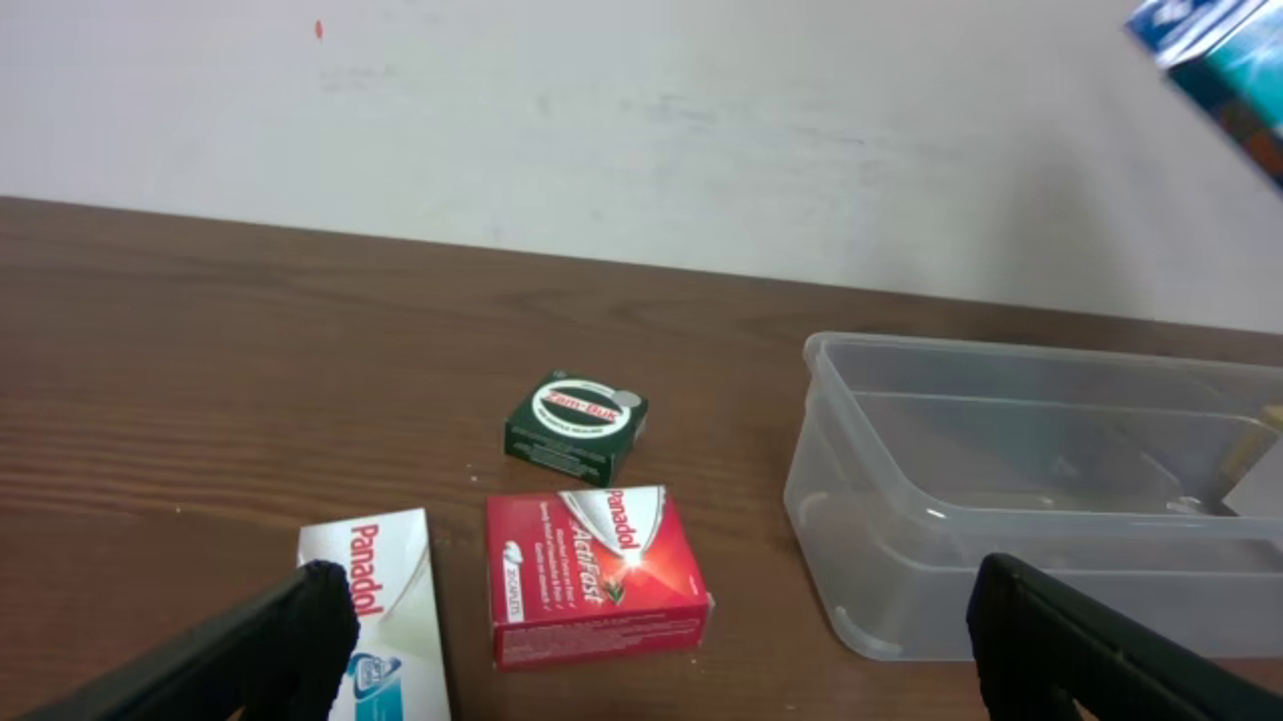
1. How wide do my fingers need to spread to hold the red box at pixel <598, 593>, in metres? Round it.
0.08
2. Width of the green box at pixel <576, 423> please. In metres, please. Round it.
0.07
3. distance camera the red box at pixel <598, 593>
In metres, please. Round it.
0.26
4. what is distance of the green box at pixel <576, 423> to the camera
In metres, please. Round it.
0.36
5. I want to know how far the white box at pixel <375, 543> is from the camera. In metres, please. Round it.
0.27
